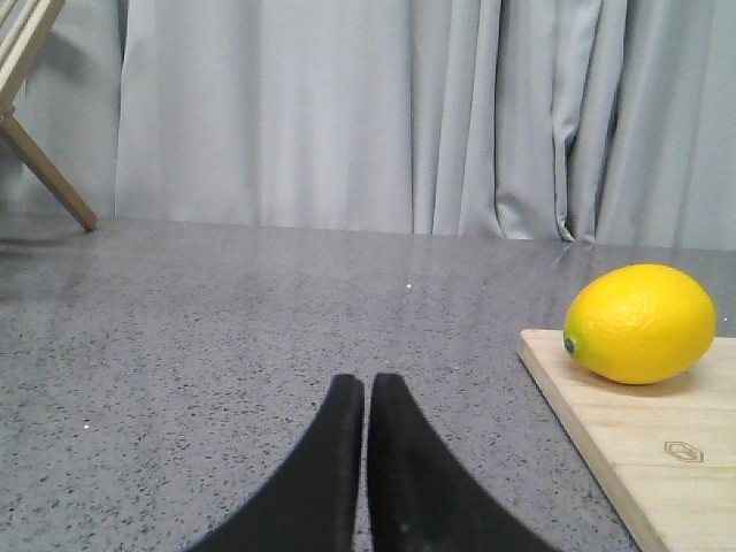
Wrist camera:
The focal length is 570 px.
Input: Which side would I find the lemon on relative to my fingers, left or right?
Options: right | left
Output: right
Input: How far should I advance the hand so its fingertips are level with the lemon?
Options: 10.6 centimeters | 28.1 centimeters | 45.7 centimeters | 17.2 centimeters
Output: 17.2 centimeters
